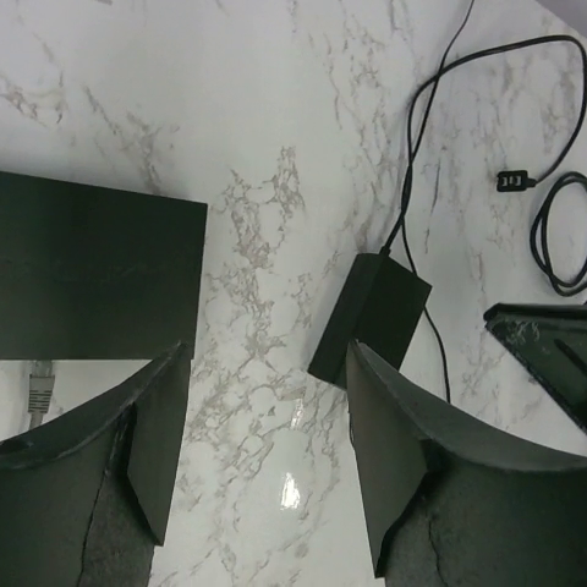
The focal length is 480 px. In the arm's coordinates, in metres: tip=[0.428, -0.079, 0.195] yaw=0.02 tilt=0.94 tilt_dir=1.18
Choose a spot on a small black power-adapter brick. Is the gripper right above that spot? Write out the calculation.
Small black power-adapter brick: pixel (382, 300)
Spot straight below the gripper: (144, 316)
Offset right in the picture ≈ 0.176 m
Offset up in the picture ≈ 0.004 m
Picture right, in the arm's axes = (cos(yaw), sin(yaw)) = (cos(0.02), sin(0.02)) = (1.000, 0.020)
Picture up, in the arm's axes = (-sin(yaw), cos(yaw)) = (-0.020, 1.000)
Move = offset right * picture right + offset up * picture up = 0.176 * (1.000, 0.020) + 0.004 * (-0.020, 1.000) = (0.176, 0.008) m
Goal = tip + move = (0.428, -0.079) + (0.176, 0.008) = (0.604, -0.071) m
Length of the move = sqrt(0.176^2 + 0.008^2) = 0.176 m
Lined up (within 0.02 m)? 0.176 >= 0.02, so no
